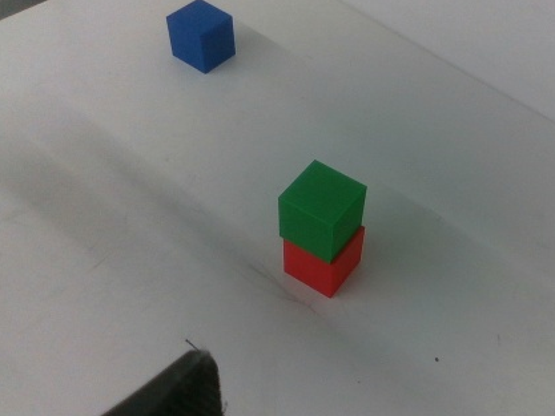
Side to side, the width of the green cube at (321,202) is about 6cm.
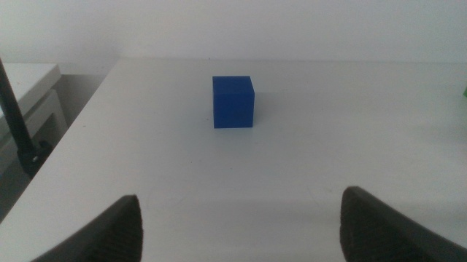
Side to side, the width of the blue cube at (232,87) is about 5cm.
